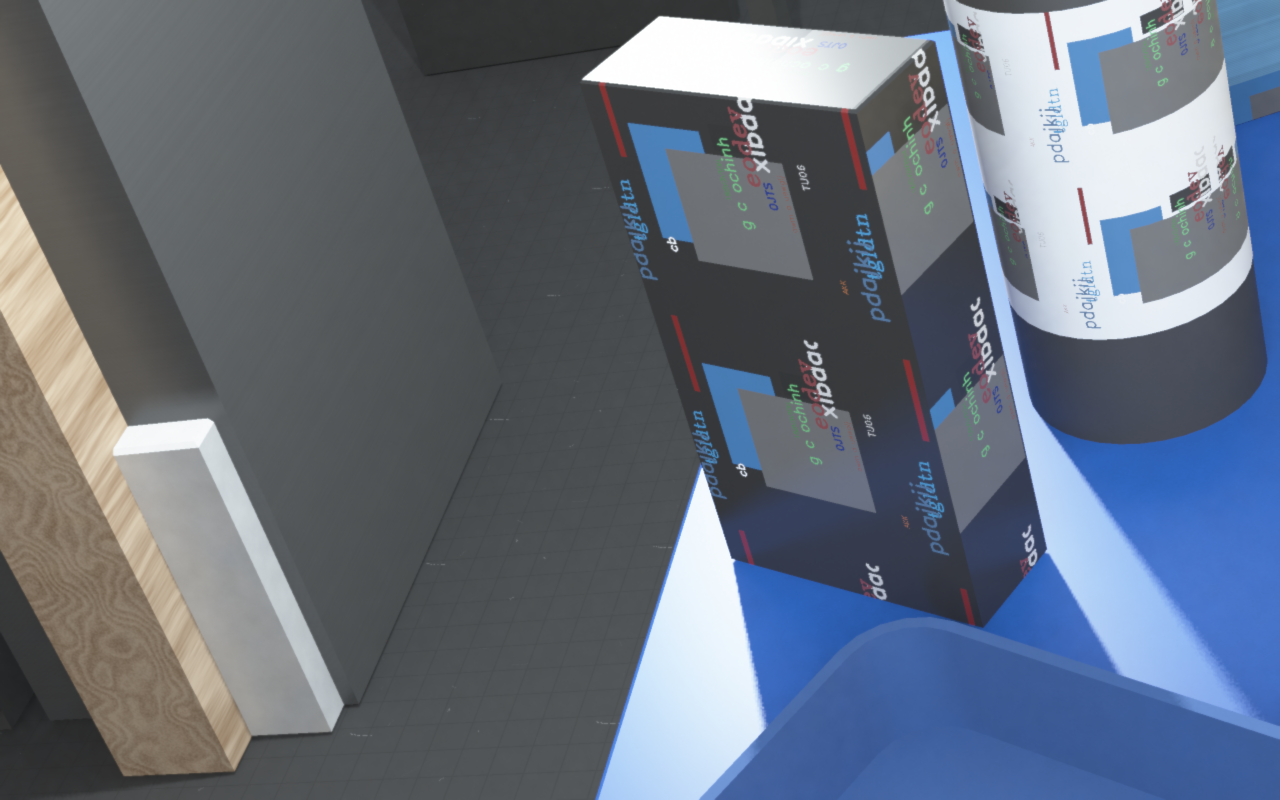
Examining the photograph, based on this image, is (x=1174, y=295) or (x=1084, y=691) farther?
(x=1174, y=295)

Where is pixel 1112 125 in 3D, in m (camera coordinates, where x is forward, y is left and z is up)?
(0.638, -0.133, 0.077)

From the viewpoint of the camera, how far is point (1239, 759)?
54.5 cm

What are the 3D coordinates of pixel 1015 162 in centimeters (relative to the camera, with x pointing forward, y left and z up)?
(65.9, -10.9, 6.9)

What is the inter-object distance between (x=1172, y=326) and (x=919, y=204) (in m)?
0.128

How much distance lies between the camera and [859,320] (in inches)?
23.74

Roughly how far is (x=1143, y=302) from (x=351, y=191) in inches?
57.62

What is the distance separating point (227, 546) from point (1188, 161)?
131.7cm

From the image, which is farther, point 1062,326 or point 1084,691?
point 1062,326

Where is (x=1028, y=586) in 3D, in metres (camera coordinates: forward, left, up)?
(0.660, -0.113, -0.054)

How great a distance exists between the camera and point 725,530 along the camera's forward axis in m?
0.700

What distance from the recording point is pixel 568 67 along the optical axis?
116.82 inches

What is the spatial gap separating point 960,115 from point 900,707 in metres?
0.356

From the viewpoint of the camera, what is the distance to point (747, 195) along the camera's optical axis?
601 mm

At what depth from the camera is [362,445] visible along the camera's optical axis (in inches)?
80.26

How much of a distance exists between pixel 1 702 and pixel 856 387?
162.3 centimetres

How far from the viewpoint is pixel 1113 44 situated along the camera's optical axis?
2.049ft

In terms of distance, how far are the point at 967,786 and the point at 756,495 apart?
0.122 metres

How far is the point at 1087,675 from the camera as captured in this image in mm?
566

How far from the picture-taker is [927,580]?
2.139 feet
